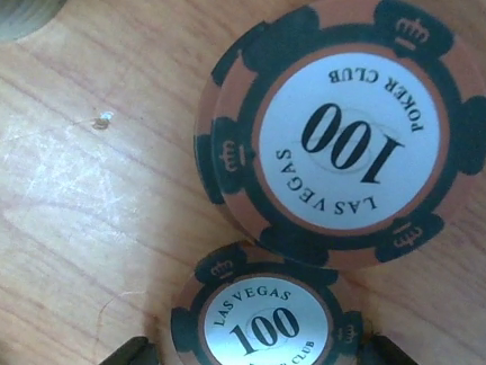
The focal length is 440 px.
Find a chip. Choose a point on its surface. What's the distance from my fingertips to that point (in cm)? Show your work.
Where the fingertips would meet: at (257, 358), depth ≈ 9.5 cm
Chip: at (268, 326), depth ≈ 9.0 cm
Ahead = object depth - fingertip depth = 9.0 - 9.5 = -0.5 cm
Right of the fingertips ≈ 0.2 cm
Down from the fingertips ≈ -0.8 cm
Distance = sqrt(ahead^2 + right^2 + down^2) = sqrt((-0.5)^2 + 0.2^2 + (-0.8)^2) = 1.0 cm
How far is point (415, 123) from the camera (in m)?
0.062
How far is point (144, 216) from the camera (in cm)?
8.7
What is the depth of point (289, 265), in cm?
8.6
